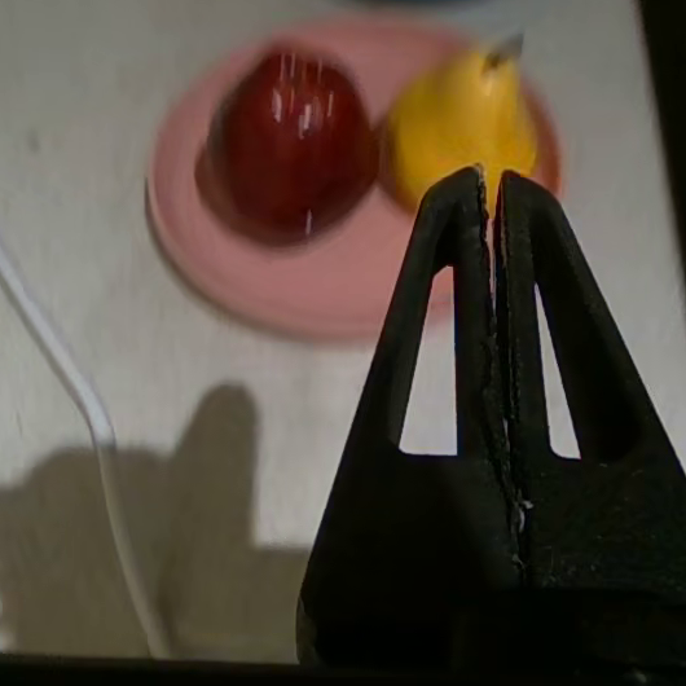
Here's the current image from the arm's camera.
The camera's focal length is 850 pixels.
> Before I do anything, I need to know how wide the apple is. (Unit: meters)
0.069m
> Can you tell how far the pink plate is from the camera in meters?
0.391m
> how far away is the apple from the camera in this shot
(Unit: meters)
0.351m
